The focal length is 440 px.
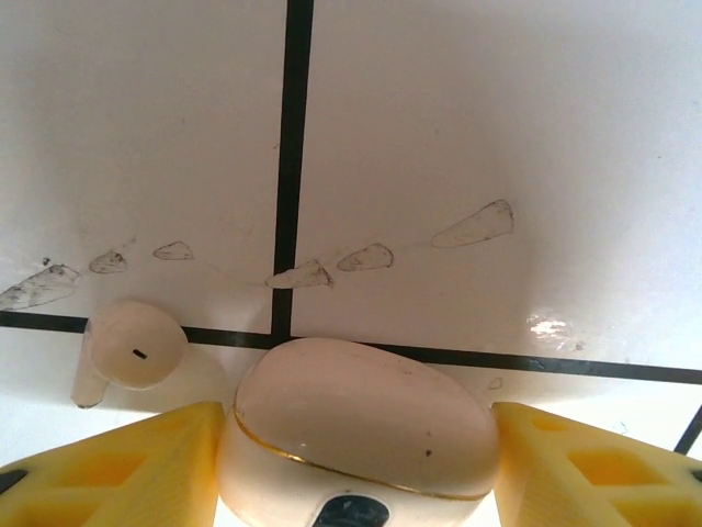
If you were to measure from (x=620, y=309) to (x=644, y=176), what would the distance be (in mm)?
27

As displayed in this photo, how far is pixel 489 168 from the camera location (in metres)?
0.075

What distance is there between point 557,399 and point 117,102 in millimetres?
106

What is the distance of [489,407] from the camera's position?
9.8 cm

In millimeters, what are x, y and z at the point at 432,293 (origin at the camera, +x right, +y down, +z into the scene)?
(16, 5, 85)

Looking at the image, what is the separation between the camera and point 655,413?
10.0 cm

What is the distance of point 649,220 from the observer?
7.9 cm

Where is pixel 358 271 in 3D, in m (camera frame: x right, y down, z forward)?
(0.002, 0.001, 0.083)

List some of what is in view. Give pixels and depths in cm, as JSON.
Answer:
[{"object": "charging case", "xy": [357, 422], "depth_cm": 7.3}, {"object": "earbud", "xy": [133, 349], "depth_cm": 8.2}]

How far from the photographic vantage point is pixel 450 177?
0.075 metres

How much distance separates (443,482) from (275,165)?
2.43 inches

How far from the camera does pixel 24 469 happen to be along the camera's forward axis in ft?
0.207

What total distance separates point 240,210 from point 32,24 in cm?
4.0

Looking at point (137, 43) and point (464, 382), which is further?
point (464, 382)

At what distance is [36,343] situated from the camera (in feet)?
0.293

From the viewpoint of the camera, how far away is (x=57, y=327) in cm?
8.7

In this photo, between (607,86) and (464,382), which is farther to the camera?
(464,382)
